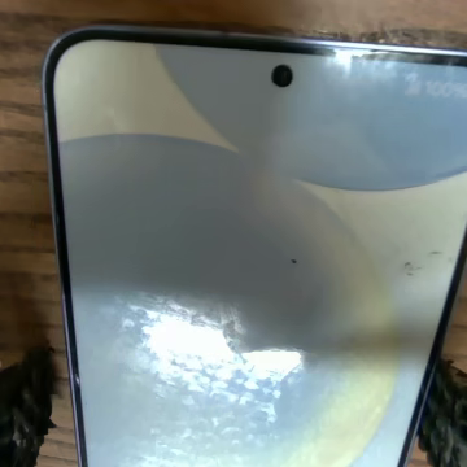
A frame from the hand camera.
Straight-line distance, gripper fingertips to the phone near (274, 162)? 51 millimetres
